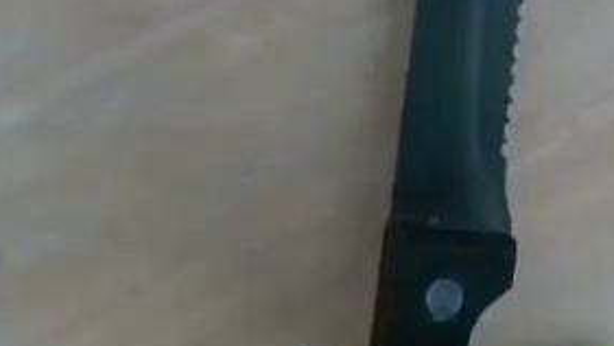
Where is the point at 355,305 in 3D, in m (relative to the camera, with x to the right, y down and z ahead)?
(0.009, 0.023, 0.124)

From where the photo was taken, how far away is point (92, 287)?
11.7 cm

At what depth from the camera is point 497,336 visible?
0.424ft

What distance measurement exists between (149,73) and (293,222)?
0.032 metres

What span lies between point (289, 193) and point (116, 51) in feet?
0.108

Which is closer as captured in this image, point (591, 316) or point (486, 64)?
point (486, 64)

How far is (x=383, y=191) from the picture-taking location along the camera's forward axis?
0.397 feet

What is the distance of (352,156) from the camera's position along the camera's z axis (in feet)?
0.391

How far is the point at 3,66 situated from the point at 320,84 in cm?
4.5

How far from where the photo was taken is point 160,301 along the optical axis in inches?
4.69

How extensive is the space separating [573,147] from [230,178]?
0.199 ft

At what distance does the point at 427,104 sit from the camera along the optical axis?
108 millimetres

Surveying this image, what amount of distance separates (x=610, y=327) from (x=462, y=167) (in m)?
0.055

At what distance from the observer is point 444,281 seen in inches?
4.11

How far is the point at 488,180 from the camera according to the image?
0.108 meters

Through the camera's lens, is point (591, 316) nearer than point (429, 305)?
No

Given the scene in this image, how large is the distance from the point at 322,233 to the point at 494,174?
3.1cm

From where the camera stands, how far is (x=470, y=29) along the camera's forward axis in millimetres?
107

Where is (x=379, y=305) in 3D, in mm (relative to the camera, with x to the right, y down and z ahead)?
(12, 21, 111)

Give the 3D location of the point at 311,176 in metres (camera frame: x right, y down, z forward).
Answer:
(0.001, 0.001, 0.119)
